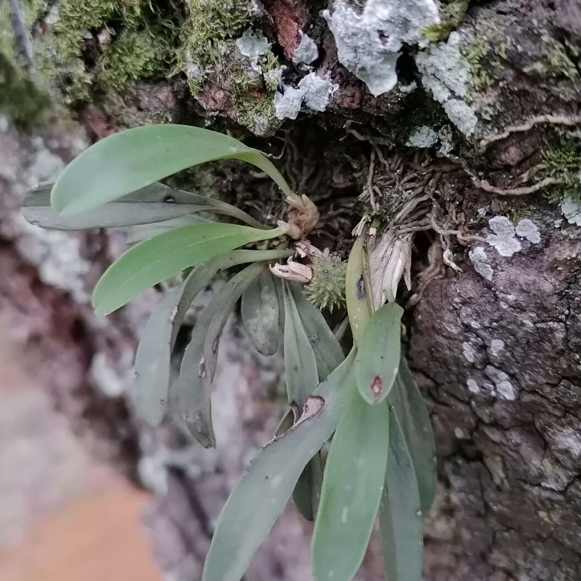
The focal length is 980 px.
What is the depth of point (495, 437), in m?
0.239
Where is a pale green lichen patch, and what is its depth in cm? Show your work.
Pixel: (448, 80)
Edge pixels: (436, 42), (467, 135)
Size in the image = sqrt((467 - 436)**2 + (135 - 42)**2) = 98 px
True size ~ 2.0 cm
Distance = focal length * true size / size in the image = 980 * 2.0 / 98 = 20.0 cm
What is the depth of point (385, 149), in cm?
23.0
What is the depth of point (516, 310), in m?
0.213
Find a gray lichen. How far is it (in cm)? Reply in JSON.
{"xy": [381, 32], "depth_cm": 20.0}
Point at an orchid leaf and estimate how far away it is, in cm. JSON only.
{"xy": [272, 483], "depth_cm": 22.0}
